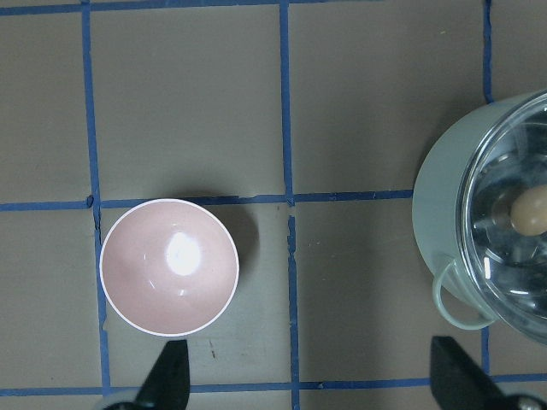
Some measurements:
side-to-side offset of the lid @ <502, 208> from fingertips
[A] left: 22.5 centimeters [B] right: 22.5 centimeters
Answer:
[B] right: 22.5 centimeters
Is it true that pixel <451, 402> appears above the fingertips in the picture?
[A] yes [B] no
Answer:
[B] no
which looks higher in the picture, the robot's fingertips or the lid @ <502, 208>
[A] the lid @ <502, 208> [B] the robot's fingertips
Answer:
[A] the lid @ <502, 208>
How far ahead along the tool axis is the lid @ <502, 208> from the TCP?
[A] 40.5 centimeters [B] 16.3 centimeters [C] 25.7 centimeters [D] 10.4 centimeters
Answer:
[C] 25.7 centimeters
